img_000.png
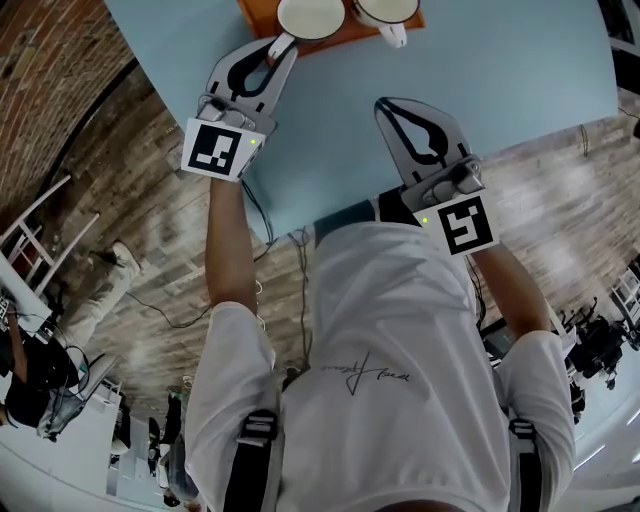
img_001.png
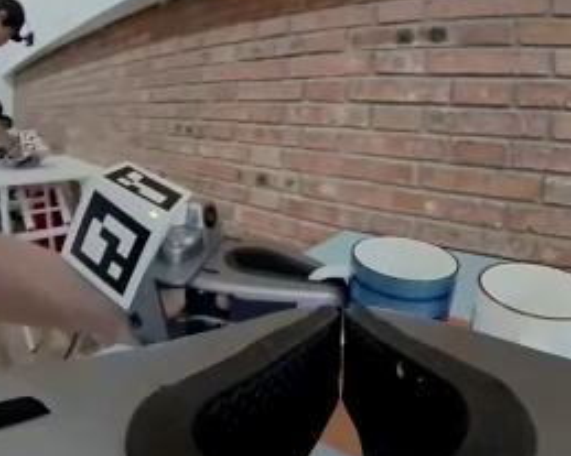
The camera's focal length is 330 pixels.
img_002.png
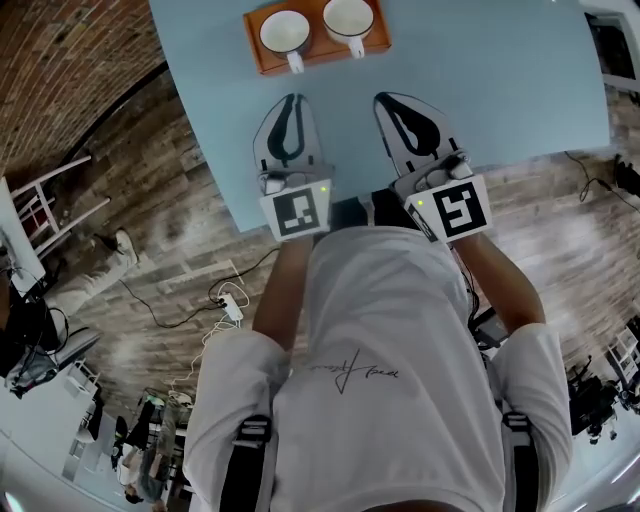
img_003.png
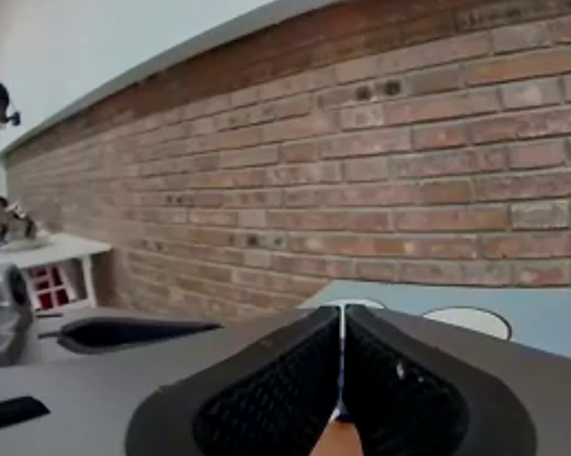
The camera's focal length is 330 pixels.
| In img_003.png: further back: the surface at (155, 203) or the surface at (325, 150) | surface at (155, 203) |
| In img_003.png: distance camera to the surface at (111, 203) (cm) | 151.2 |
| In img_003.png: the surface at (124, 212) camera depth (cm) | 144.1 |
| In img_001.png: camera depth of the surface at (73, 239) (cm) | 21.5 |
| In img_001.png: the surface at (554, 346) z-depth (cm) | 14.4 |
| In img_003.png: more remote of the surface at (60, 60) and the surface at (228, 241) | surface at (60, 60) |
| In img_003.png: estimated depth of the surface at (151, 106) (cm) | 119.5 |
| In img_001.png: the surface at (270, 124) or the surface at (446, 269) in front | surface at (446, 269) |
